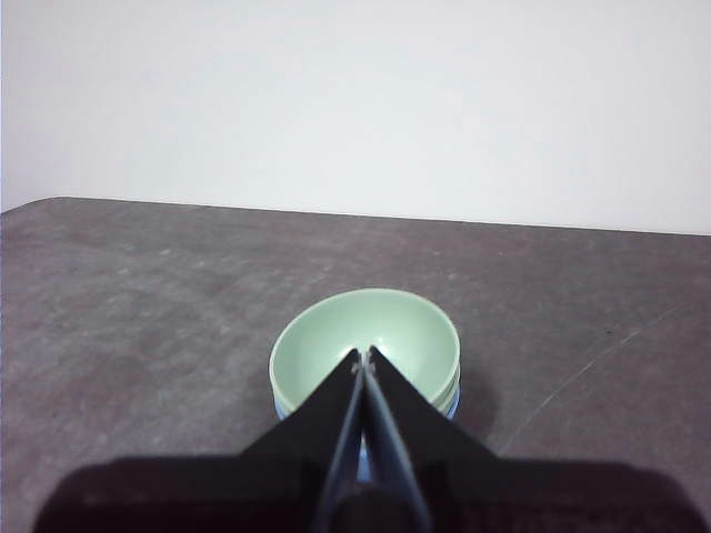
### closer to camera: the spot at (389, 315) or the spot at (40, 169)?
the spot at (389, 315)

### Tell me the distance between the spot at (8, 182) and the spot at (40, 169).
around 99 millimeters

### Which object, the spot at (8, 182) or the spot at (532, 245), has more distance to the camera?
the spot at (8, 182)

